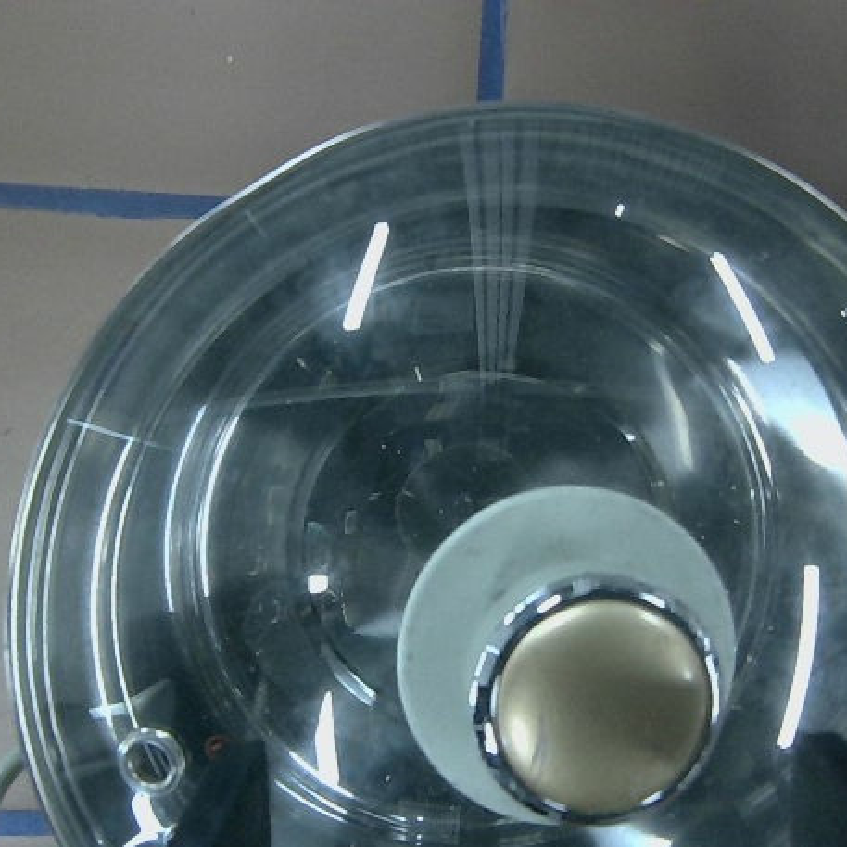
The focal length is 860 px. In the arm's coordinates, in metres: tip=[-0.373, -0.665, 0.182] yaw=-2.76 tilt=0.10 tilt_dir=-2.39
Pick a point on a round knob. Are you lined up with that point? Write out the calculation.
Round knob: pixel (601, 701)
Spot straight below the gripper: (523, 755)
Error right in the image: about 0.011 m
Error up in the image: about 0.015 m
Image right, in the arm's axes = (cos(yaw), sin(yaw)) = (cos(-2.76), sin(-2.76)) = (-0.928, -0.372)
Image up, in the arm's axes = (-sin(yaw), cos(yaw)) = (0.372, -0.928)
Move = error right * image right + error up * image up = 0.011 * (-0.928, -0.372) + 0.015 * (0.372, -0.928) = (-0.005, -0.018) m
Target = tip + move = (-0.373, -0.665) + (-0.005, -0.018) = (-0.378, -0.683) m
Length of the move = sqrt((-0.005)^2 + (-0.018)^2) = 0.019 m
Lined up (within 0.02 m)? 0.019 < 0.02, so yes
